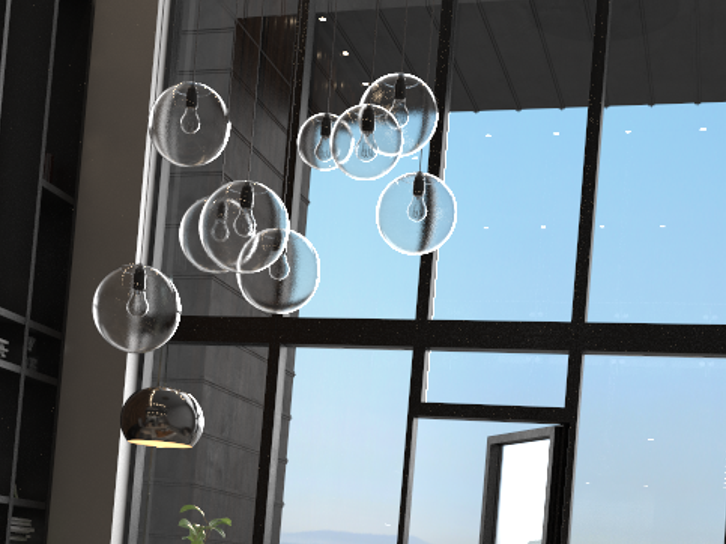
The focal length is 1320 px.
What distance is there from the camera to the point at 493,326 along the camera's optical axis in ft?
24.3

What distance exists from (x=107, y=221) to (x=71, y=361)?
0.86 m

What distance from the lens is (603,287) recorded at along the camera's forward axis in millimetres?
7413

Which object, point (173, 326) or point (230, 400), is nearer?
point (173, 326)

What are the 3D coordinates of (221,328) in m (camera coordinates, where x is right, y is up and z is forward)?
(-0.83, -0.33, 7.81)

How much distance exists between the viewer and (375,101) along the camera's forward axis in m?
3.73

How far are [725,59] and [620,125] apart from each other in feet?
2.03

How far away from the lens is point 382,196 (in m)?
3.98

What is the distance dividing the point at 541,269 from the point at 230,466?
82.7 inches

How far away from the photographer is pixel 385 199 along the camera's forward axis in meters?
3.96

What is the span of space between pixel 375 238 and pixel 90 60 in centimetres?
208

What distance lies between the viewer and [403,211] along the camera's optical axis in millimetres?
3911

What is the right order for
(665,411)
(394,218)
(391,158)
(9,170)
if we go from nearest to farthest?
1. (391,158)
2. (394,218)
3. (665,411)
4. (9,170)

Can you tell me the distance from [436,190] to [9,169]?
4.37 m

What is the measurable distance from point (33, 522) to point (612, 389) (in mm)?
3418

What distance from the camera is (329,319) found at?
7653 mm

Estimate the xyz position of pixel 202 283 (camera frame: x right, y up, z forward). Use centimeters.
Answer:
(-97, -7, 803)

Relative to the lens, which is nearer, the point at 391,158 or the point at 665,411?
the point at 391,158

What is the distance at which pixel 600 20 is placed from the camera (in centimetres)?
767

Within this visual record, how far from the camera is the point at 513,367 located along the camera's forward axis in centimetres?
743

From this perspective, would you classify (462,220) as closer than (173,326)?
No

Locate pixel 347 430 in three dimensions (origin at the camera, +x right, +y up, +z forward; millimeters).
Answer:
(-82, -904, 7579)

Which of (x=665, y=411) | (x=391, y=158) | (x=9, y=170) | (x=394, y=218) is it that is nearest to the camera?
(x=391, y=158)
